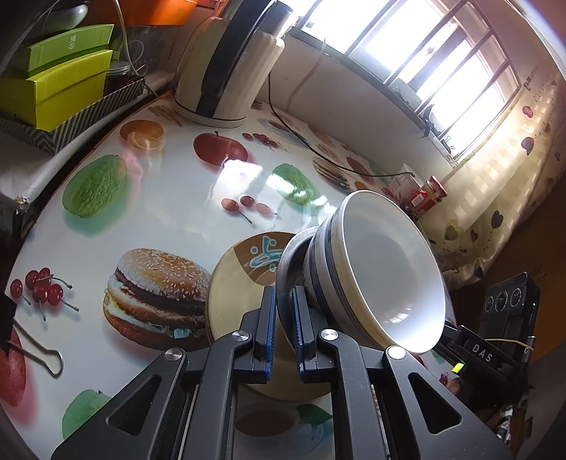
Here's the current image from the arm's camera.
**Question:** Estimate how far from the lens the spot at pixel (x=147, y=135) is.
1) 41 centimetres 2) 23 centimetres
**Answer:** 2)

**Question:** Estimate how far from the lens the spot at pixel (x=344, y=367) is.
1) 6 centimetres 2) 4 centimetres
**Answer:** 1)

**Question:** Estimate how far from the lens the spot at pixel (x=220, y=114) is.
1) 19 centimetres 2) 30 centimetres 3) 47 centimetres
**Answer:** 2)

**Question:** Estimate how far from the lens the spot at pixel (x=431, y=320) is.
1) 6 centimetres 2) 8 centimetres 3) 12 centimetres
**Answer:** 3)

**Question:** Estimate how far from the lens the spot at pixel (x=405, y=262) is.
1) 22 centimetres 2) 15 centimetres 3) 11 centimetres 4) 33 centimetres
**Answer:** 2)

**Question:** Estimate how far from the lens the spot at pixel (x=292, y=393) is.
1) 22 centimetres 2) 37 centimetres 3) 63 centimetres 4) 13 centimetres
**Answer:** 4)

